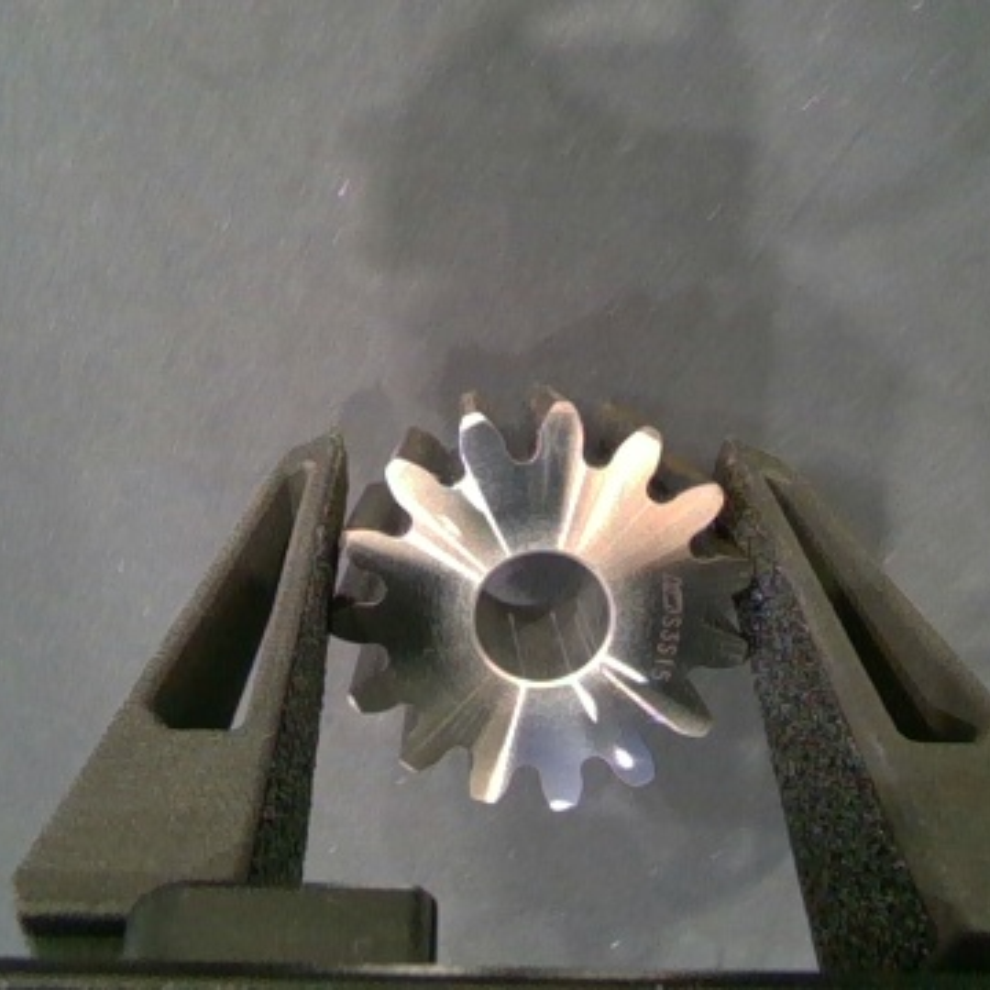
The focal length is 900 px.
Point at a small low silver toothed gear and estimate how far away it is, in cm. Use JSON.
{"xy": [548, 614], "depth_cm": 11.8}
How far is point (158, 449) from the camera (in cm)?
16.1
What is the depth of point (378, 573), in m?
0.107
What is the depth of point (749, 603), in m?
0.106
